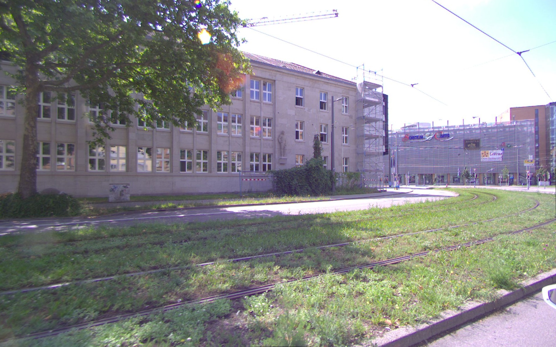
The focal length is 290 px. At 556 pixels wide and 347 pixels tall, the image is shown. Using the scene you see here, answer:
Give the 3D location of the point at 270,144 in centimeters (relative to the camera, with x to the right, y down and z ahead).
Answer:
(-99, -304, 2913)

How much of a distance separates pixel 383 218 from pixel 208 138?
19.6 metres

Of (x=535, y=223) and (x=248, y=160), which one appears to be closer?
(x=535, y=223)

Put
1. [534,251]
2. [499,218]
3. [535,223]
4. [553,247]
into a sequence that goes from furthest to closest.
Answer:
[499,218], [535,223], [553,247], [534,251]

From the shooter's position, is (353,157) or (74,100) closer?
(74,100)

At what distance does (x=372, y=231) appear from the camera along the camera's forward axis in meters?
7.35

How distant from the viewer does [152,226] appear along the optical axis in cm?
806

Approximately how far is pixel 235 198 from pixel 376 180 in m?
20.4

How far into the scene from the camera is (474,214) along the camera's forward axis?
36.0 ft

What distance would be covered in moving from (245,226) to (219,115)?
22822 millimetres

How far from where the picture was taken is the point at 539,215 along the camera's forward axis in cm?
1065

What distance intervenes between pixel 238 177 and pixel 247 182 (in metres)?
1.01

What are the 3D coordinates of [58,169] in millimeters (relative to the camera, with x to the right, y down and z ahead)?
(-15605, -378, 20028)

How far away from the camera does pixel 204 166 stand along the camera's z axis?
104 feet

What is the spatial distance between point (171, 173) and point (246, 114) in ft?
28.7

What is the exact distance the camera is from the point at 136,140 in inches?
903

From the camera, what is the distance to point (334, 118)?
33.1 metres

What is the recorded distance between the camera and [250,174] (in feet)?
90.4

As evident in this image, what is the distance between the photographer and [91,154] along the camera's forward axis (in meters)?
21.5

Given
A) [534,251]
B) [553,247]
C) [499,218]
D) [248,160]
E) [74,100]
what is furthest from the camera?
[248,160]

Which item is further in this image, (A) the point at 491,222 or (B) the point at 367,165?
(B) the point at 367,165

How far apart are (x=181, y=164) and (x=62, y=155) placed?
36.2 ft

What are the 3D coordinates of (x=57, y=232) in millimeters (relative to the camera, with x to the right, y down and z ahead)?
(-5400, 1326, 6919)
